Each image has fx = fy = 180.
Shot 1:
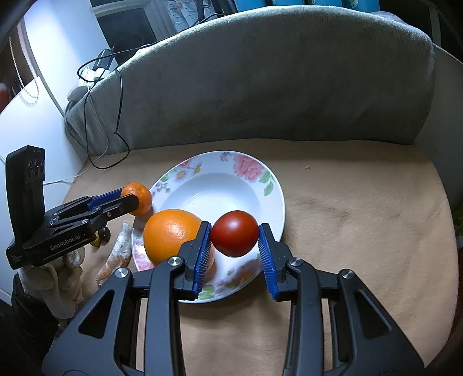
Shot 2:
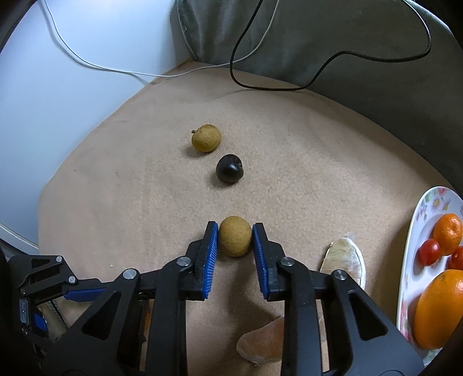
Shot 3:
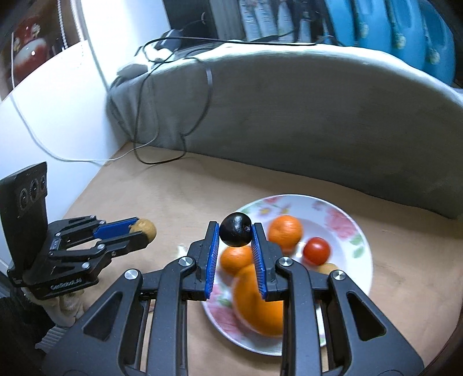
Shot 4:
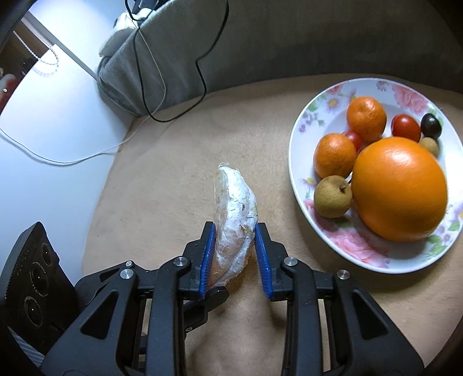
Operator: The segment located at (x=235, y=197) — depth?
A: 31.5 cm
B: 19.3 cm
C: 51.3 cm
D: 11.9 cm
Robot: D
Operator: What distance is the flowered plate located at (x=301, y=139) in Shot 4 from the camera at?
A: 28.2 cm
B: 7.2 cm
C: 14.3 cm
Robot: C
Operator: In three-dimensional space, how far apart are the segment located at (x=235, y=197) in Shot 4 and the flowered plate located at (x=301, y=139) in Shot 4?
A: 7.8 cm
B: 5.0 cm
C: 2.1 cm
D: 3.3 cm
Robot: A
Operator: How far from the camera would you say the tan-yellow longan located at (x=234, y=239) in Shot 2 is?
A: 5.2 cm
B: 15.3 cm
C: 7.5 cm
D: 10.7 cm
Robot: D
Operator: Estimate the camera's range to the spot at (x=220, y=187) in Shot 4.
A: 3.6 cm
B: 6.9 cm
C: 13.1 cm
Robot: C
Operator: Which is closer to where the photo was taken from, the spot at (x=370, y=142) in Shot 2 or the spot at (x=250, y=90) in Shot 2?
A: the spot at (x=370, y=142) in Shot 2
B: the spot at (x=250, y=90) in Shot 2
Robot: A
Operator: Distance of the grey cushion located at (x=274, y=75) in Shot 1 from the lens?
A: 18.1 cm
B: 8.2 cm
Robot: A
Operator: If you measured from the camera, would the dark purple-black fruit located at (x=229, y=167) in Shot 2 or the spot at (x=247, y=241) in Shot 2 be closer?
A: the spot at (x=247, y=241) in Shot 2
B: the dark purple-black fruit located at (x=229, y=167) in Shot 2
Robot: A
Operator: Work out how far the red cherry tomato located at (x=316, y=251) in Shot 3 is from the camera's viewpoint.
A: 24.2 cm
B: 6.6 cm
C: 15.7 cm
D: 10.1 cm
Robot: C
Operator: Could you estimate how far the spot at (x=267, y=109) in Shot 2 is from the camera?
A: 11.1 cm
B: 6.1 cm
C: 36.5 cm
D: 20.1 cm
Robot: D
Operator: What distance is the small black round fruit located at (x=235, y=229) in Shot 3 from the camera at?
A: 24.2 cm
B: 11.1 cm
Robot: B
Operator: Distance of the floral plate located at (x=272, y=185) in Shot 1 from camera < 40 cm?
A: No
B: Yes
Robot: B
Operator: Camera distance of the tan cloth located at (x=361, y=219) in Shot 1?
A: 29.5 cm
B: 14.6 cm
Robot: B
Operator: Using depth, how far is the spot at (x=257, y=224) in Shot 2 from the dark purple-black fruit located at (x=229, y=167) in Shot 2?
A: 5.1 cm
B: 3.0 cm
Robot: A
